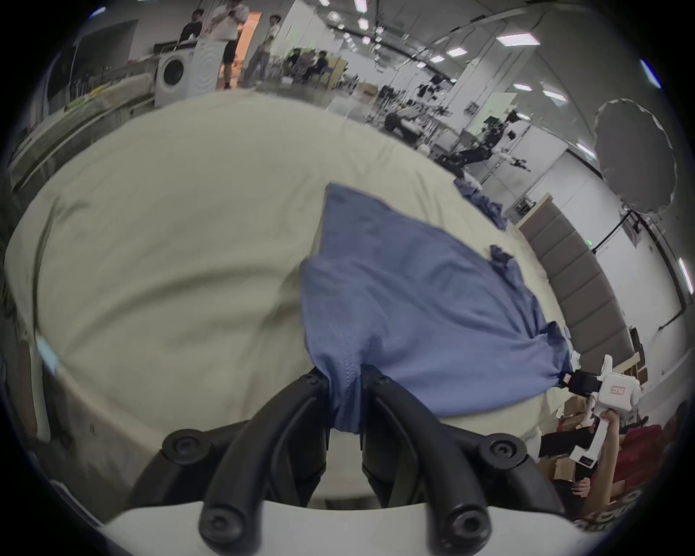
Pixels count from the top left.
the spot at 496,223 distance from viewpoint (centimetres) ... 74.2
farther item, the spot at 249,218 vs the spot at 366,243 ... spot at 366,243
nearer to lens (the spot at 181,394 / the spot at 444,231) ... spot at 181,394
lens-to-spot at 464,174 distance (centimetres) ... 212.9
depth at the spot at 369,225 (centimetres) ... 28.8
